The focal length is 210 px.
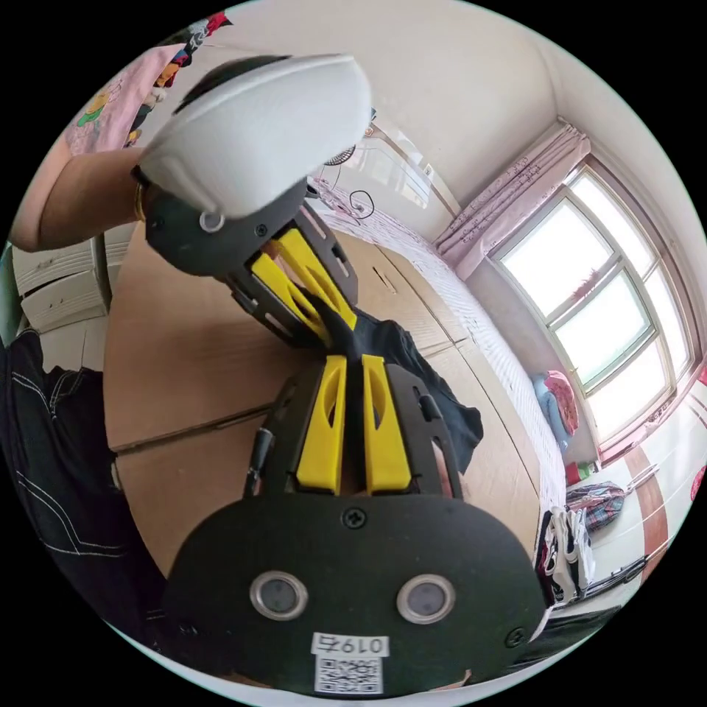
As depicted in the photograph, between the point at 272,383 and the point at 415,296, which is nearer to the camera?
the point at 272,383

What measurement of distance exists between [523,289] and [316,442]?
2806 millimetres

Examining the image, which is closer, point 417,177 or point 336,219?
point 336,219

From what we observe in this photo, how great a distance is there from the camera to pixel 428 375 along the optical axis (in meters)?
0.322

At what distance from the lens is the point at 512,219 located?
4.831 feet

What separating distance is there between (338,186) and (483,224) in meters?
1.652

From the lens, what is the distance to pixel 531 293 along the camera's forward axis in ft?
6.074

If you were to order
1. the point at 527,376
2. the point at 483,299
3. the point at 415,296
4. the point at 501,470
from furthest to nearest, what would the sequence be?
the point at 483,299, the point at 527,376, the point at 415,296, the point at 501,470

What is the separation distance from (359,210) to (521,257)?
2.169 meters

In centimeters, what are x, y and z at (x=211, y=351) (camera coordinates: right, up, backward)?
(-15.0, 0.6, -18.3)

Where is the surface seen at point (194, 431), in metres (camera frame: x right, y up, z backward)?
(-0.137, -0.063, -0.136)

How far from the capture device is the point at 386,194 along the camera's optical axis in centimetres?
121.9

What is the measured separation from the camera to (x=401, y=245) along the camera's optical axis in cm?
113.4

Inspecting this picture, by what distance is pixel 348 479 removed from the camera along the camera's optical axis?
0.179m

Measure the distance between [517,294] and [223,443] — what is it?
2.514m

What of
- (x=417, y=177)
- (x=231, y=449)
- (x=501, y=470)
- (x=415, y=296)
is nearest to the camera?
(x=231, y=449)

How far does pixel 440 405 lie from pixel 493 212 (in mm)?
2417

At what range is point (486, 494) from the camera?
296mm

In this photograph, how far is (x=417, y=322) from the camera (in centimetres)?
53.4

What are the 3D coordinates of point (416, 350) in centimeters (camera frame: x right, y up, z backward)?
(10.3, 1.2, -34.7)

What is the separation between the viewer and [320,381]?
9.7 cm

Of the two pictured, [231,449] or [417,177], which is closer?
[231,449]

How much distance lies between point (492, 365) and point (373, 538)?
111.7 centimetres
